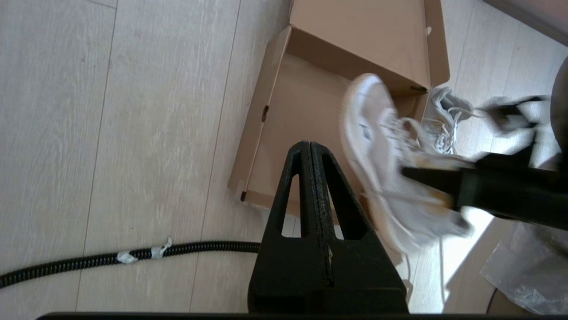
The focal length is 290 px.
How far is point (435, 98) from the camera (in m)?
0.625
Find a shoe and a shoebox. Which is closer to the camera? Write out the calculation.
Shoe: pixel (450, 108), depth ≈ 65.2 cm
Shoebox: pixel (346, 39), depth ≈ 52.8 cm
Comparison: 52.8 < 65.2
Closer to the camera: shoebox
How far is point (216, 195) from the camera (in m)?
0.598
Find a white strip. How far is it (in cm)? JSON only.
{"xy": [158, 250], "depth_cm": 55.0}
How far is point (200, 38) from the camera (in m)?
0.546
